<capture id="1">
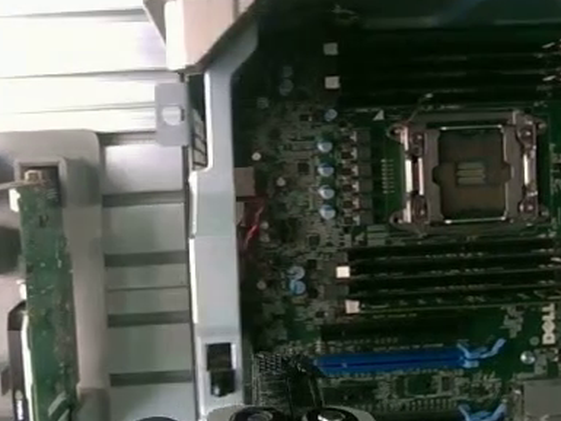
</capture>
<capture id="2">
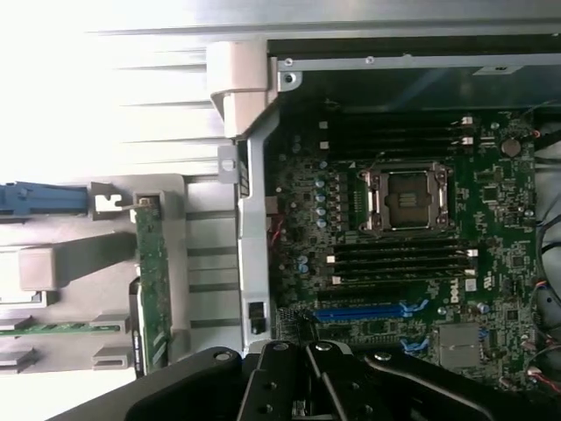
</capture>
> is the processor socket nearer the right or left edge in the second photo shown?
Right
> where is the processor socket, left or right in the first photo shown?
Right
